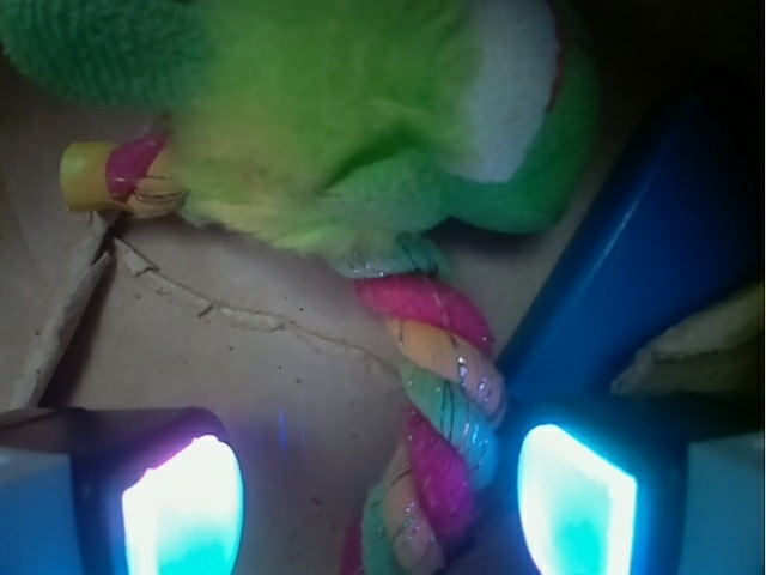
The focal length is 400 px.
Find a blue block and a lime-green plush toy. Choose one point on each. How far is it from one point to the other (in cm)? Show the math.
Blue block: pixel (668, 238), depth: about 6.6 cm
Lime-green plush toy: pixel (336, 126), depth: about 4.0 cm
Offset in the image plane: about 5.7 cm
Depth offset = 6.6 - 4.0 = 2.6 cm
Total distance = sqrt(offset in the image plane^2 + depth offset^2) = sqrt(5.7^2 + 2.6^2) = 6.3 cm
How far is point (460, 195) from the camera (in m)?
0.05
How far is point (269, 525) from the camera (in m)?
0.09
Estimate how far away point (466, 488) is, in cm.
6.2
